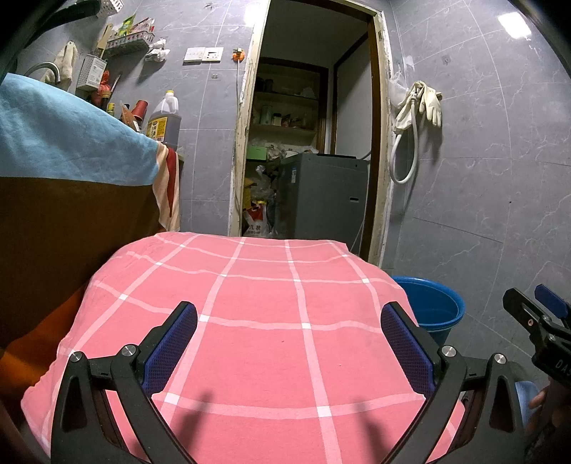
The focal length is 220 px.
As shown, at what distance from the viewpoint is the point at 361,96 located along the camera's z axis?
140.4cm

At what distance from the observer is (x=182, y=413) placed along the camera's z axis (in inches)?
3.85

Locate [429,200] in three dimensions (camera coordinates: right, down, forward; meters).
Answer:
(0.659, -0.182, 0.841)

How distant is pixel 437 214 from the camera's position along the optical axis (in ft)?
2.619

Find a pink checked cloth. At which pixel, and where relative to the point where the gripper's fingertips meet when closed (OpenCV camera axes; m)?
(249, 321), offset (-0.037, 0.048, 0.080)

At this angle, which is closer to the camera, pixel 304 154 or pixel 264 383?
pixel 264 383

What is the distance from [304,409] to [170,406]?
93 millimetres

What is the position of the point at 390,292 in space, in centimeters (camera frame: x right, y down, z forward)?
(15.6, 7.9, 29.6)

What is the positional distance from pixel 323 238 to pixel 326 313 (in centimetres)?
117.5

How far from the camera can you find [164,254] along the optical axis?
33.2cm

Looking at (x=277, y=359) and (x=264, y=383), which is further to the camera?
(x=277, y=359)

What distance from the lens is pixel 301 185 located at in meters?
1.267

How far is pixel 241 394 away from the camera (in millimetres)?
126

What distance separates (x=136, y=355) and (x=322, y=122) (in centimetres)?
235.8

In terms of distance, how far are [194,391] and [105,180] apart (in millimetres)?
331

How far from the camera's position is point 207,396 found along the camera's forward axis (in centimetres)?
11.8

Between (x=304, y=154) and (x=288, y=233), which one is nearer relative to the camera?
(x=304, y=154)

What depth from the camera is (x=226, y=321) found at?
0.206 metres
